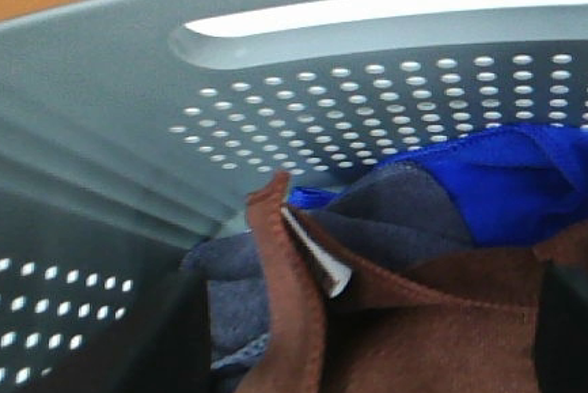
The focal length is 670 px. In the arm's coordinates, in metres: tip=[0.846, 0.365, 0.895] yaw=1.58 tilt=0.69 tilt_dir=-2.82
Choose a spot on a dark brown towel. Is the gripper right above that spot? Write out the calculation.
Dark brown towel: at (440, 389)
Where the gripper would land: (432, 328)
Offset right in the picture ≈ 0.003 m
Offset up in the picture ≈ -0.017 m
Picture right, in the arm's axes = (cos(yaw), sin(yaw)) = (cos(1.58), sin(1.58)) = (-0.009, 1.000)
Picture up, in the arm's axes = (-sin(yaw), cos(yaw)) = (-1.000, -0.009)
Move = offset right × picture right + offset up × picture up = 0.003 × (-0.009, 1.000) + (-0.017) × (-1.000, -0.009) = (0.017, 0.003) m
Goal = tip + move = (0.846, 0.365) + (0.017, 0.003) = (0.863, 0.368) m
Distance to move = √(0.017² + 0.003²) = 0.017 m
Lined up (within 0.02 m)? 0.017 < 0.02, so yes
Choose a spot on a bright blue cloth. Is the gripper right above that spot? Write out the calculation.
Bright blue cloth: at (537, 178)
Where the gripper would land: (432, 328)
Offset right in the picture ≈ 0.033 m
Offset up in the picture ≈ 0.052 m
Picture right, in the arm's axes = (cos(yaw), sin(yaw)) = (cos(1.58), sin(1.58)) = (-0.009, 1.000)
Picture up, in the arm's axes = (-sin(yaw), cos(yaw)) = (-1.000, -0.009)
Move = offset right × picture right + offset up × picture up = 0.033 × (-0.009, 1.000) + 0.052 × (-1.000, -0.009) = (-0.052, 0.033) m
Goal = tip + move = (0.846, 0.365) + (-0.052, 0.033) = (0.794, 0.398) m
Distance to move = √((-0.052)² + 0.033²) = 0.062 m
Lined up (within 0.02 m)? 0.062 ≥ 0.02, so no
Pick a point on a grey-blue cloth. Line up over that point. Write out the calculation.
Grey-blue cloth: at (232, 313)
Where the gripper would land: (432, 328)
Offset right in the picture ≈ -0.075 m
Offset up in the picture ≈ 0.005 m
Picture right, in the arm's axes = (cos(yaw), sin(yaw)) = (cos(1.58), sin(1.58)) = (-0.009, 1.000)
Picture up, in the arm's axes = (-sin(yaw), cos(yaw)) = (-1.000, -0.009)
Move = offset right × picture right + offset up × picture up = -0.075 × (-0.009, 1.000) + 0.005 × (-1.000, -0.009) = (-0.004, -0.075) m
Goal = tip + move = (0.846, 0.365) + (-0.004, -0.075) = (0.842, 0.290) m
Distance to move = √((-0.004)² + (-0.075)²) = 0.075 m
Lined up before the move (within 0.02 m)? 0.075 ≥ 0.02, so no
